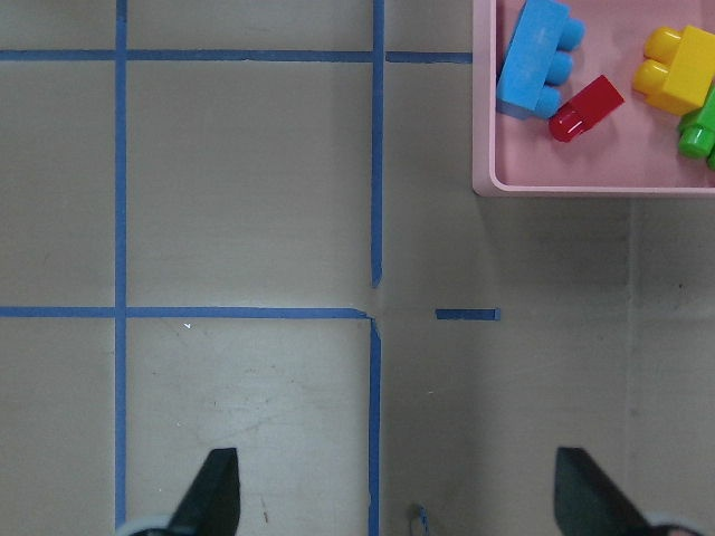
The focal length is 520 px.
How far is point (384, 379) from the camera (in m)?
0.487
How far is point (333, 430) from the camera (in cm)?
48.7
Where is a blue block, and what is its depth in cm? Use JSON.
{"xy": [537, 64], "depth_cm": 45.1}
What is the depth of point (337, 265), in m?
0.484
